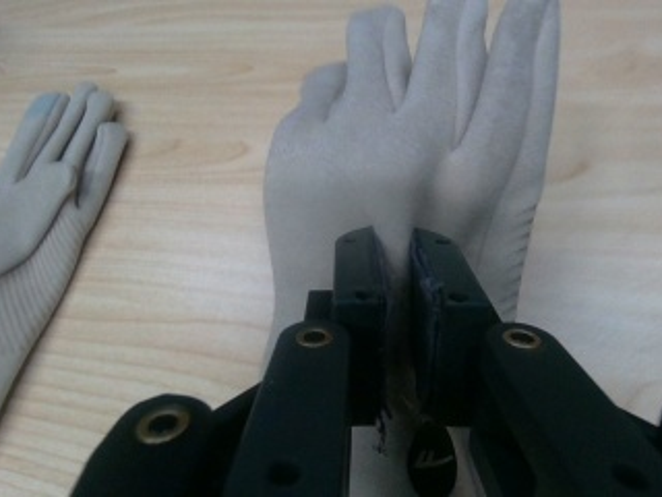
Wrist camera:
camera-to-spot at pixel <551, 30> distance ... 139 millimeters
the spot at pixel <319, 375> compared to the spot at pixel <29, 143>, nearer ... the spot at pixel <319, 375>
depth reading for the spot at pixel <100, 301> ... 214 millimeters
